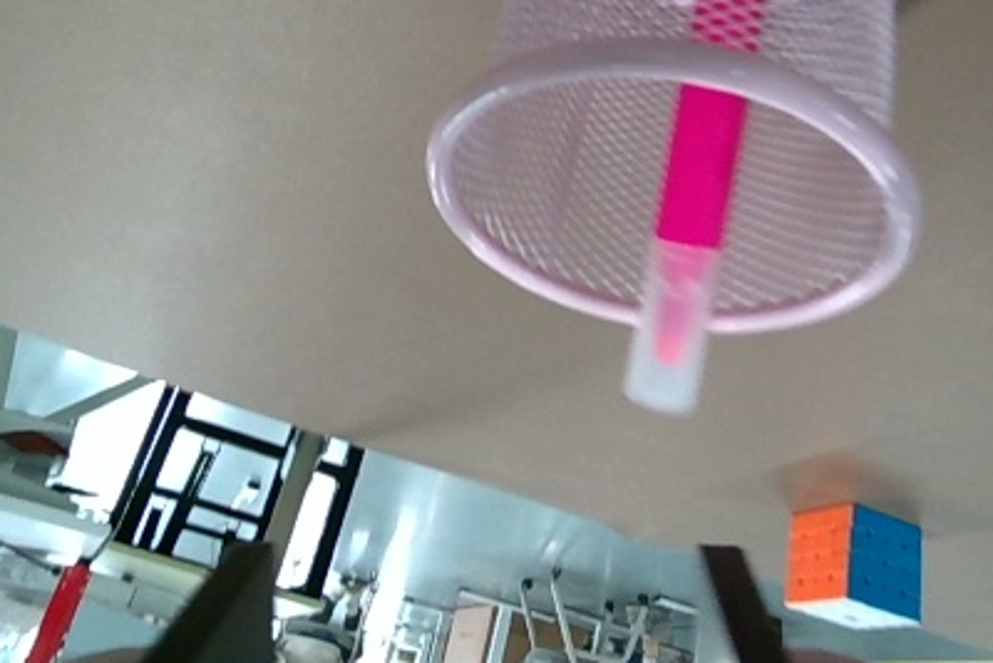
Operator: Figure out the three-component gripper-frame offset to the pink marker seen at [703, 125]. Measure in millimeters.
Robot: Head 43 millimeters to the right, 79 millimeters up and 48 millimeters forward.
Operator: Figure out the three-component gripper-frame offset to the pink cup seen at [678, 38]. Measure in millimeters.
Robot: Head 30 millimeters to the right, 91 millimeters up and 9 millimeters back.
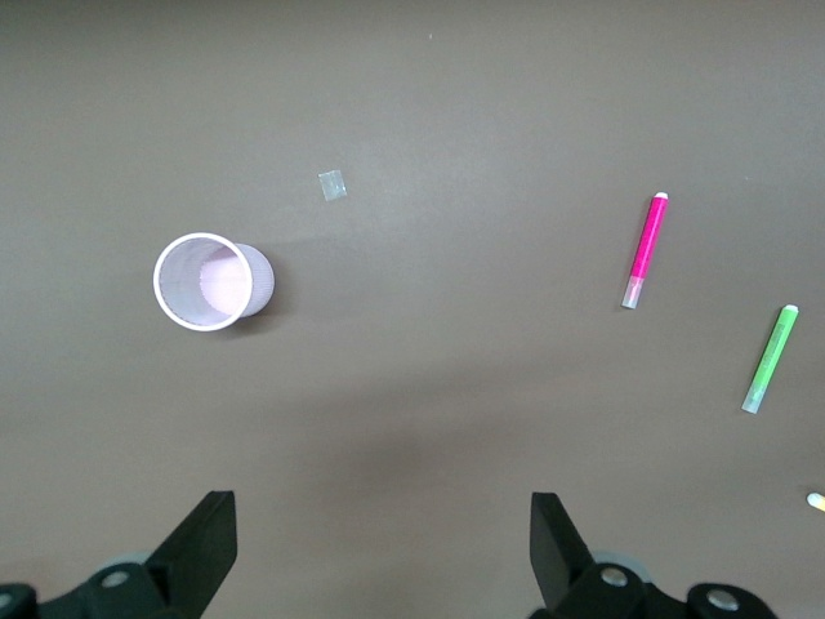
Operator: Figure out the three-component gripper-frame offset to the pale pink cup seen at [210, 283]. Measure in millimeters.
Robot: Head 207 millimeters to the left, 64 millimeters up and 367 millimeters forward.
Operator: Figure out the three-component gripper-frame offset to the small scrap seen at [333, 186]. Measure in millimeters.
Robot: Head 79 millimeters to the left, 166 millimeters up and 384 millimeters forward.
